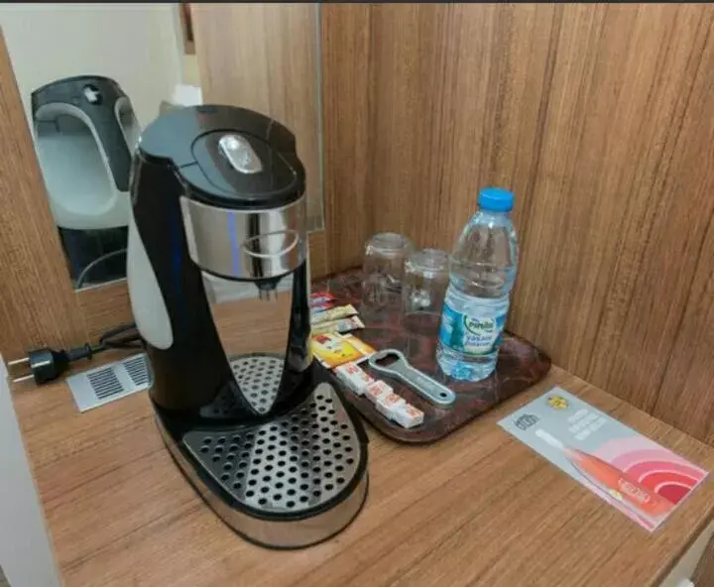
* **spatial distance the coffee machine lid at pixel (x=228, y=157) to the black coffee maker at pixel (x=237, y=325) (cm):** 15.2
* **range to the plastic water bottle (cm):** 71.9
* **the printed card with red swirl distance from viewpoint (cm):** 60.7
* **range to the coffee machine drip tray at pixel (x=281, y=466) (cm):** 56.5
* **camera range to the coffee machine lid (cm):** 50.5
